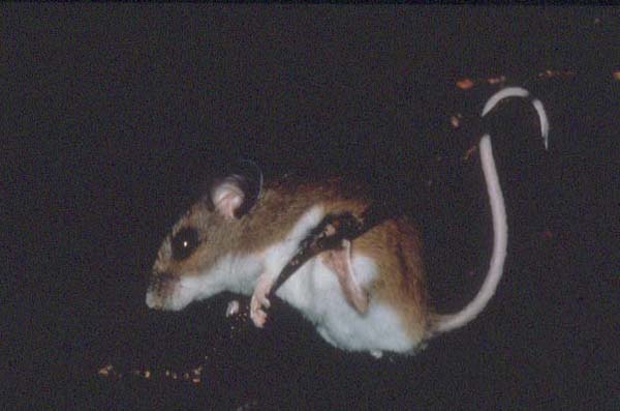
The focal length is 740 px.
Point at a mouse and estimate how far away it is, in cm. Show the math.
Location: (332, 280)
Endpoints: (155, 261), (505, 255)
Span in pixels = √((505 - 155)² + (261 - 255)²) = 350 px
Physical span ≈ 10.3 cm
Depth = focal length · physical span / span in pixels = 740 · 10.3 / 350 = 21.8 cm
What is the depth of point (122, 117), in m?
0.240
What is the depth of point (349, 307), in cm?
21.4
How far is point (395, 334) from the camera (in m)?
0.211
